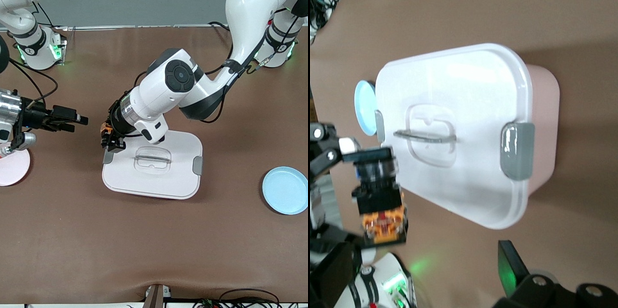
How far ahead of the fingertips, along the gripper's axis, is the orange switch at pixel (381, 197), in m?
0.018
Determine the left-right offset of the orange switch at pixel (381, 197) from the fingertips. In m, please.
left: 0.032
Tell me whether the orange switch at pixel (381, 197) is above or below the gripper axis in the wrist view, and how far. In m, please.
up: 0.028
